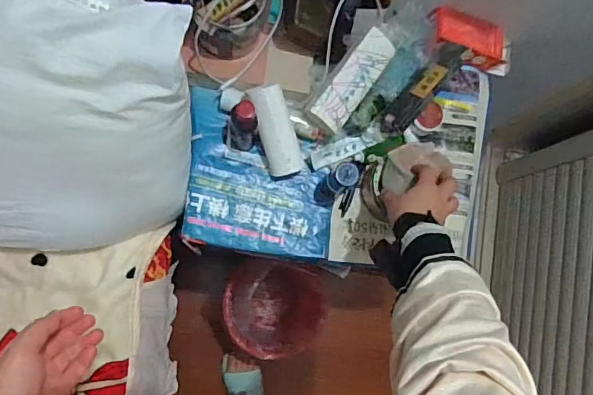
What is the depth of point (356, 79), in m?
0.663
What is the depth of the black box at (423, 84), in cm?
70.8
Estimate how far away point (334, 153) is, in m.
0.723
